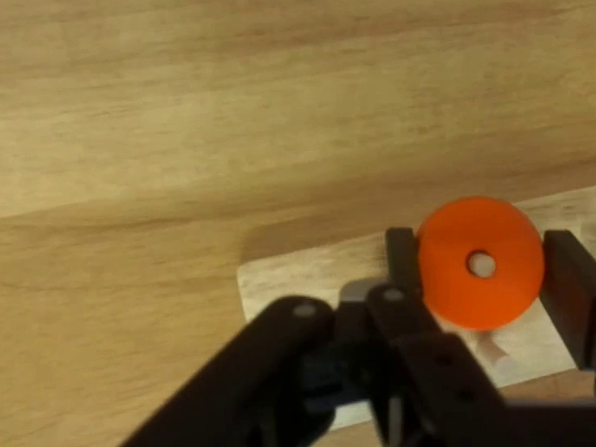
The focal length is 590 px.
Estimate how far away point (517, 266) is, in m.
0.160
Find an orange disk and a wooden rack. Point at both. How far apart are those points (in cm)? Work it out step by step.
Orange disk: pixel (483, 300), depth ≈ 15.9 cm
Wooden rack: pixel (288, 274), depth ≈ 17.6 cm
Offset across the image ≈ 5.5 cm
Depth offset = 17.6 − 15.9 = 1.7 cm
Distance = √(offset across the image² + depth offset²) = √(5.5² + 1.7²) = 5.8 cm
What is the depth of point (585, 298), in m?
0.135
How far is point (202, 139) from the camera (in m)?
0.180
